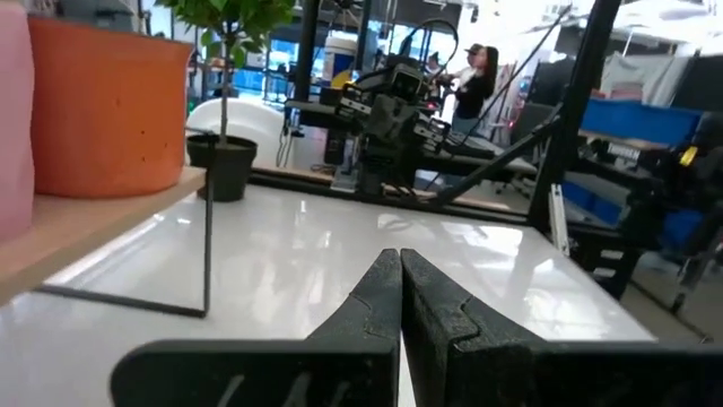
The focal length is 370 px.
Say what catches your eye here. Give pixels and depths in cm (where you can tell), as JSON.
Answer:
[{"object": "person", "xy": [475, 79]}, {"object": "orange mug", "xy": [107, 103], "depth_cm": 20.4}]

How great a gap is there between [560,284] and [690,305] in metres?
2.80

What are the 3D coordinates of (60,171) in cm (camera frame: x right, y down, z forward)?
(-17.5, -2.0, 20.8)

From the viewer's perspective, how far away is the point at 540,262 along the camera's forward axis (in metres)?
0.62

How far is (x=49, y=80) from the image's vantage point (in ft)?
0.62

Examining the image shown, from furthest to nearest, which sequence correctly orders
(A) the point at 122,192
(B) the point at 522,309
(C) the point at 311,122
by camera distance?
(C) the point at 311,122 → (B) the point at 522,309 → (A) the point at 122,192

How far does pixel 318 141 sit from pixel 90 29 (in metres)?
1.07

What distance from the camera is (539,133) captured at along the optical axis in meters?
0.77

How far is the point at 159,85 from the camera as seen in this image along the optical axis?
0.22 metres

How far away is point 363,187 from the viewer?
0.79 meters

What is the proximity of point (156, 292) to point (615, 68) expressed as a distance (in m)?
4.33

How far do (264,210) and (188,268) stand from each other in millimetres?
243

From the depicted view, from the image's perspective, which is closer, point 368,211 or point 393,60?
point 393,60

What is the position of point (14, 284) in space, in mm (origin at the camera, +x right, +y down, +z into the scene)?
(-145, 32, 150)

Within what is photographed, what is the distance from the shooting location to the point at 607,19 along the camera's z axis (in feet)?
2.25

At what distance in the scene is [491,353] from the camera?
47 millimetres

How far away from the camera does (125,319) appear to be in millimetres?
325

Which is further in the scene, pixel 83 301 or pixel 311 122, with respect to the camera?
pixel 311 122
